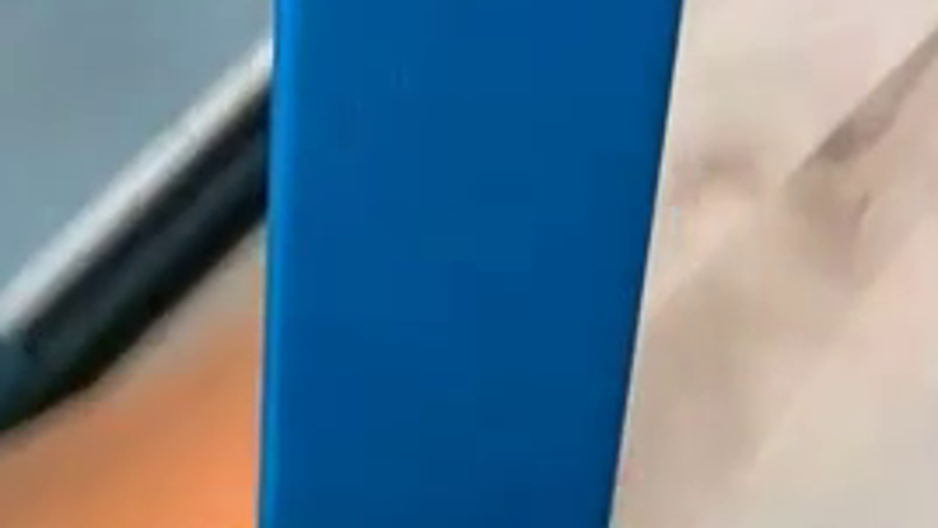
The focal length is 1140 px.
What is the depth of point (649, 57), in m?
0.08
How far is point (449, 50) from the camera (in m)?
0.08
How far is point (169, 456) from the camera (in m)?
0.22
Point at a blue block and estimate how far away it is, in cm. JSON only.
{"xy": [474, 68], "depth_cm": 8.1}
